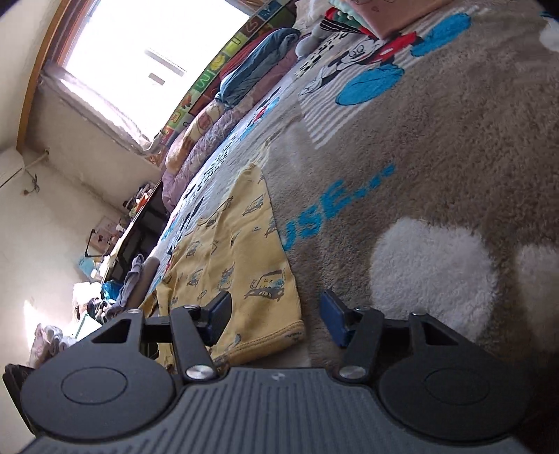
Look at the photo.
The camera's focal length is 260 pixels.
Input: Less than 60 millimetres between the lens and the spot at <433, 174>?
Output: No.
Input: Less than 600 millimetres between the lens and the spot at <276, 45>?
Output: No.
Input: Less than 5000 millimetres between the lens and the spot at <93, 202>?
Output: Yes.
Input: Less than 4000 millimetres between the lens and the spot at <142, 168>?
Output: Yes.
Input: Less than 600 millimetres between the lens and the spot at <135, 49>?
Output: No.
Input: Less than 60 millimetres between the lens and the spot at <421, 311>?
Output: No.
